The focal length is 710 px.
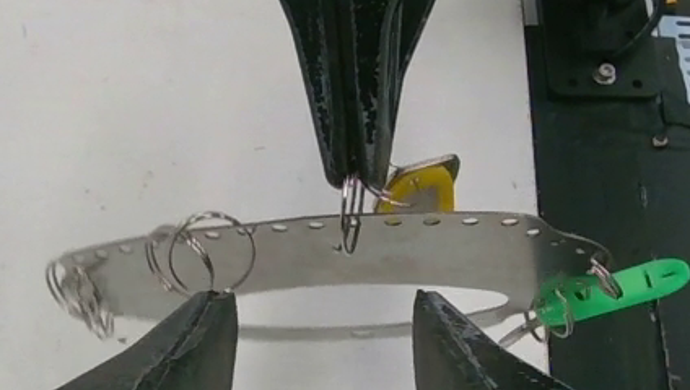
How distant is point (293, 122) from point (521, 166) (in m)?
0.143

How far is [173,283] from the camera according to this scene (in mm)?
208

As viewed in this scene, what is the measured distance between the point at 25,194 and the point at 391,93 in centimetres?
34.4

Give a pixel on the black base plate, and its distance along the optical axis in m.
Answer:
[638, 199], 0.421 m

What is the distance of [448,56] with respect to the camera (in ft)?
1.553

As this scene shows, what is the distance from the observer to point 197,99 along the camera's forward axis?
0.461 m

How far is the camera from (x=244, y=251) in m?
0.193

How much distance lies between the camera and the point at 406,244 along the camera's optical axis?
0.188m

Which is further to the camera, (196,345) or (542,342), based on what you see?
(542,342)

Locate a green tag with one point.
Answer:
(617, 286)

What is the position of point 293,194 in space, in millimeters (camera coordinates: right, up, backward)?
(-31, 0, -427)

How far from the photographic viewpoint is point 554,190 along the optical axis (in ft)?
1.397

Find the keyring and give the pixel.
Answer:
[420,192]

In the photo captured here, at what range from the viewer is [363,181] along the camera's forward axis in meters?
0.165

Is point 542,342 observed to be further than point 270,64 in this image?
No

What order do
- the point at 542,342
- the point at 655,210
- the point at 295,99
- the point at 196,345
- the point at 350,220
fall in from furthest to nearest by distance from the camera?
the point at 295,99 → the point at 655,210 → the point at 542,342 → the point at 350,220 → the point at 196,345

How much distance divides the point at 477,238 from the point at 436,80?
0.292 metres

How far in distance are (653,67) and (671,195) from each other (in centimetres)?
9.0

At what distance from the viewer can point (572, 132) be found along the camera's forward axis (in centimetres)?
44.5

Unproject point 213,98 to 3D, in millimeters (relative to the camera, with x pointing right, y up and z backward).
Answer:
(-85, 63, -461)
